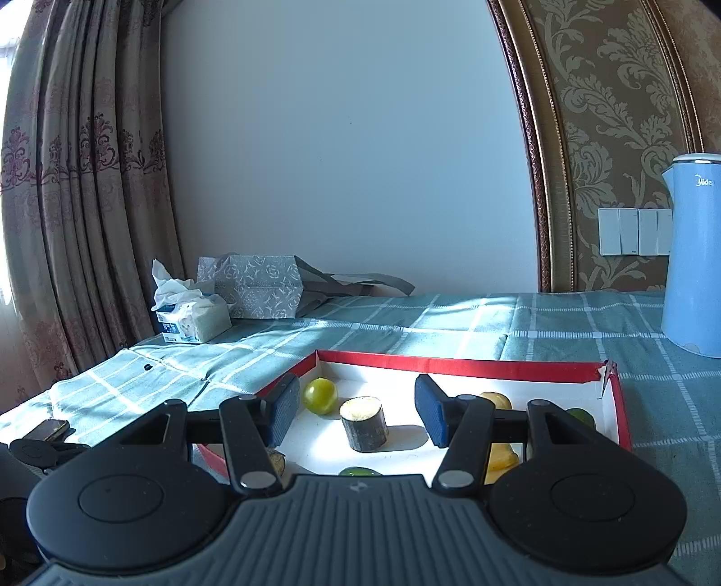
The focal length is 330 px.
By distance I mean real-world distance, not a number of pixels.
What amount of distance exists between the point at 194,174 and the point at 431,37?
3.037 ft

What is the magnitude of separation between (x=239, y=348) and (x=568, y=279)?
0.603 m

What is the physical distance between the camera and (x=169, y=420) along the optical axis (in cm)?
7.5

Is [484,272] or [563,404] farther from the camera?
[484,272]

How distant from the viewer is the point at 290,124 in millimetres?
842

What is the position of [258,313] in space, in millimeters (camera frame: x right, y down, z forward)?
(-189, 25, 630)

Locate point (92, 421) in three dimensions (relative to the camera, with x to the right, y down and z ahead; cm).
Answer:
(-35.9, 16.5, 32.9)

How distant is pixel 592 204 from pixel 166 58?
1.607 meters

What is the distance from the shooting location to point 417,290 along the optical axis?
31.32 inches

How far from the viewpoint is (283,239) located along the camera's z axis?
0.962m

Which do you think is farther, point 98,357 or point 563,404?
point 98,357

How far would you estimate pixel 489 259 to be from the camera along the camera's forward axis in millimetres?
682

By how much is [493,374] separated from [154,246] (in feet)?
3.997

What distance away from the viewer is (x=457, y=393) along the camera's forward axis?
0.975 ft

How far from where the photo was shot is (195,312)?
1.837ft

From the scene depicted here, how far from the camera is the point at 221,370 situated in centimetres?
44.9

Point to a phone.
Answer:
[47, 429]

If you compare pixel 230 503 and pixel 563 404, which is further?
pixel 563 404
